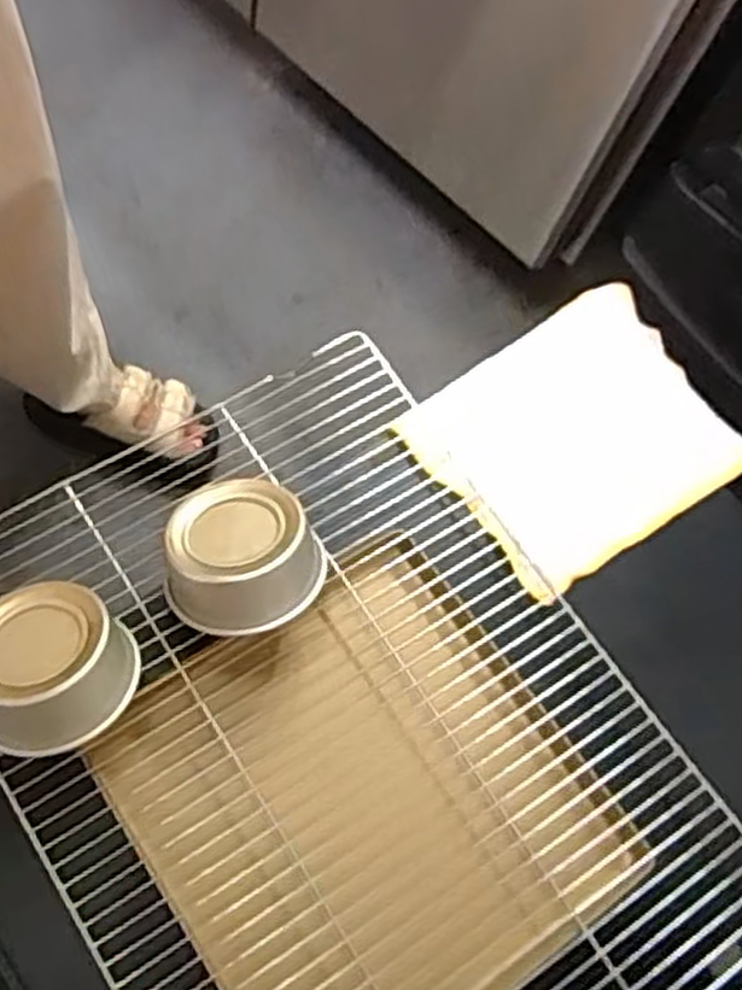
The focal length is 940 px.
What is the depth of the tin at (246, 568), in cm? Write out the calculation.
Opposite edges: (164, 561), (329, 561)
Actual span ~ 10.8 cm
Span in pixels = 329 - 164 = 165 px
Depth = focal length * actual span / span in pixels = 940 * 10.8 / 165 = 61.5 cm
